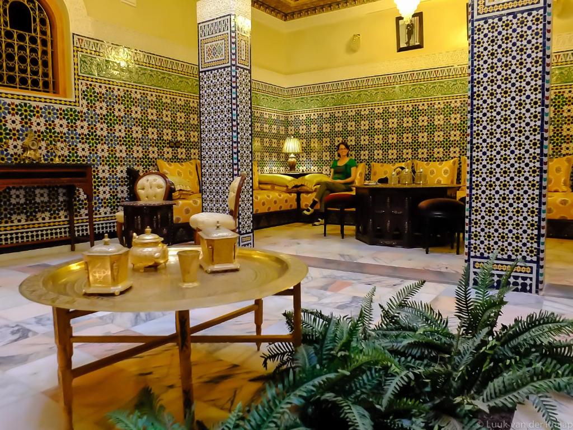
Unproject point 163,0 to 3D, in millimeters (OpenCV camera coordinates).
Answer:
(-2070, -3591, 7492)

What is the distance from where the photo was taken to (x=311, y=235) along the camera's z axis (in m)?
7.43

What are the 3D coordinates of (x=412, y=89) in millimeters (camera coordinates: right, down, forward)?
(2534, -2523, 8969)

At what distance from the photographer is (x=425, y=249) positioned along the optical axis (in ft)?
18.9

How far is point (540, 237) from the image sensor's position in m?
3.76

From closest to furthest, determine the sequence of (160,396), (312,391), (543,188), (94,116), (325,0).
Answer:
(312,391) → (160,396) → (543,188) → (94,116) → (325,0)

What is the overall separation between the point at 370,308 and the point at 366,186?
13.6 ft

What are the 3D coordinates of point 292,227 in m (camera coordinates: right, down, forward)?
(0.12, 0.24, 8.59)

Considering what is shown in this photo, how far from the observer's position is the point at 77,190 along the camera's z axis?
625 cm

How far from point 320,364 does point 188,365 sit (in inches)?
21.8

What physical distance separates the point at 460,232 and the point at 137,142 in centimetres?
497

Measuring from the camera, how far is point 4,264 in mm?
5191

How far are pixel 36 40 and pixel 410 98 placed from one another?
659cm

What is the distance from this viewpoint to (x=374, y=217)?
6324 millimetres

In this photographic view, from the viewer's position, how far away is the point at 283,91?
1059 cm

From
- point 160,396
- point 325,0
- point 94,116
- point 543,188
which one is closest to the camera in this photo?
point 160,396

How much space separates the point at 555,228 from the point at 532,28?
4.18m

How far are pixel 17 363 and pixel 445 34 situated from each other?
872 cm

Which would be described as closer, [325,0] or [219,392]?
[219,392]

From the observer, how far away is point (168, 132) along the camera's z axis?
24.9ft

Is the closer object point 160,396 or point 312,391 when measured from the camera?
point 312,391

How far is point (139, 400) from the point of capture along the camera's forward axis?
1.54 m

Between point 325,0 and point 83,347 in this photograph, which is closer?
point 83,347
